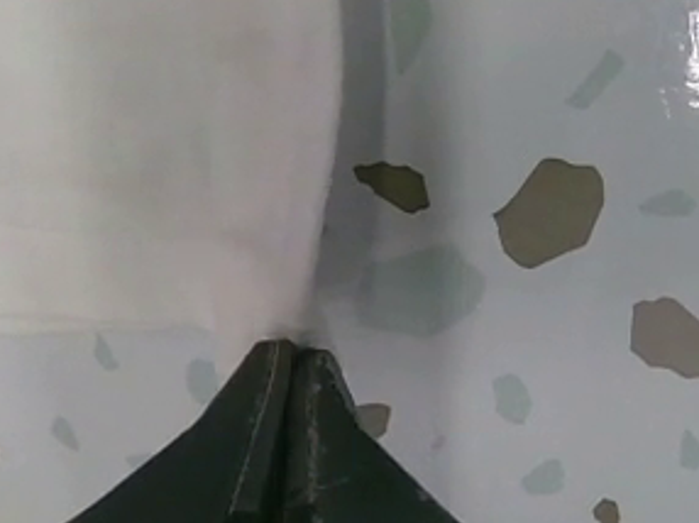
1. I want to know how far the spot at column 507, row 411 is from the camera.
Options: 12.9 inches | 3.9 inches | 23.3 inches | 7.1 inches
7.1 inches
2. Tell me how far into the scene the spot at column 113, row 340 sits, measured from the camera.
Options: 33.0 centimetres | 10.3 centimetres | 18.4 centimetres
18.4 centimetres
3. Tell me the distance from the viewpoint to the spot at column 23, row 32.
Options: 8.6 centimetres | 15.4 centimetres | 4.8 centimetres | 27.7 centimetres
15.4 centimetres
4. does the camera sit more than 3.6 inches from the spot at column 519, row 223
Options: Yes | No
Yes
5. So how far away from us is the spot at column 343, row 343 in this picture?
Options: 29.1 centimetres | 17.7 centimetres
17.7 centimetres
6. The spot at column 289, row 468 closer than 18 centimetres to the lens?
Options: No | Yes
Yes
